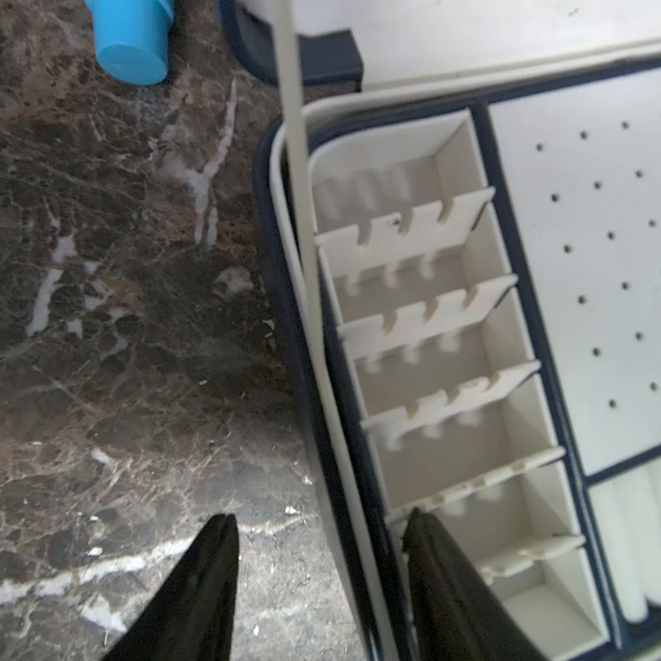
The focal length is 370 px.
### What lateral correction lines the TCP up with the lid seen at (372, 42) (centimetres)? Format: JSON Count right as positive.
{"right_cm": 1.3}

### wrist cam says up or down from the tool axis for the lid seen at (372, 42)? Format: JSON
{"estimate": "up"}

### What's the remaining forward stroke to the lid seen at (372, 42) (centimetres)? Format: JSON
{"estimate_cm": 5.3}

